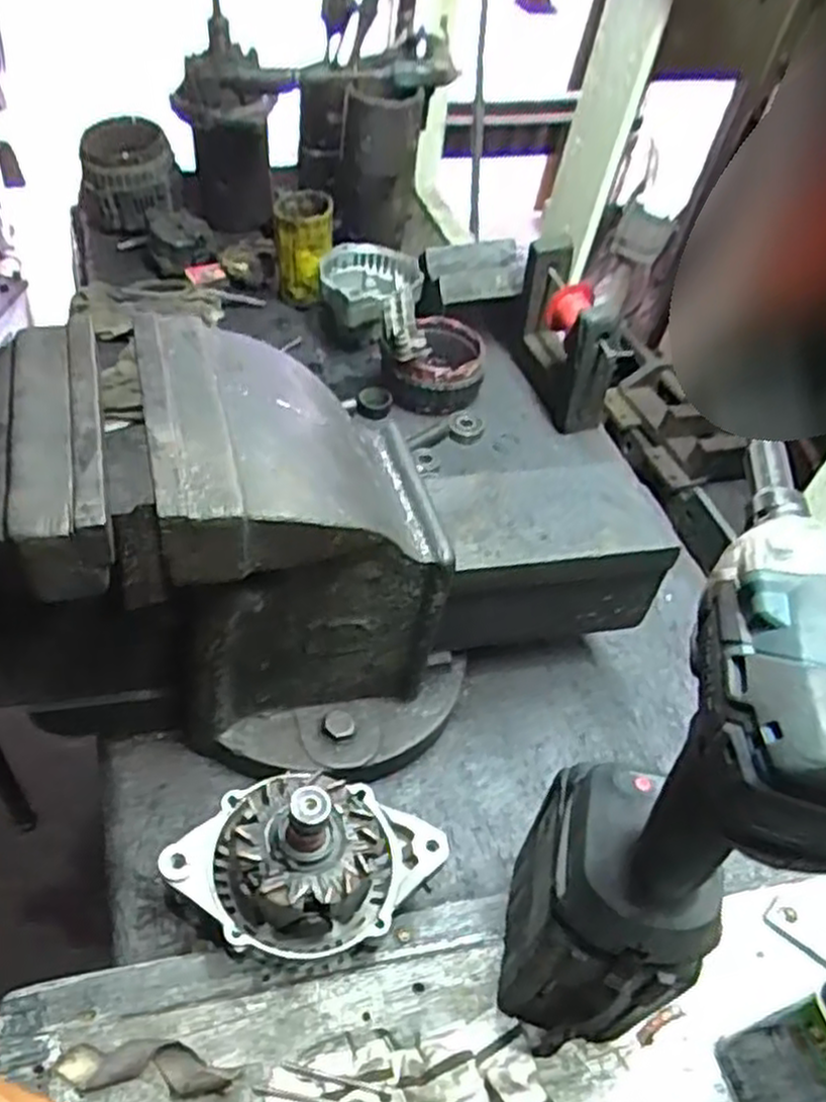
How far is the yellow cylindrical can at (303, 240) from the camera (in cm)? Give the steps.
Edges: (303, 189), (303, 306)
Actual size: about 15.1 cm
Size in pixels = 306 - 189 = 117 px
Focal length: about 780 px
Depth = focal length * actual size / size in pixels = 780 * 15.1 / 117 = 100.7 cm
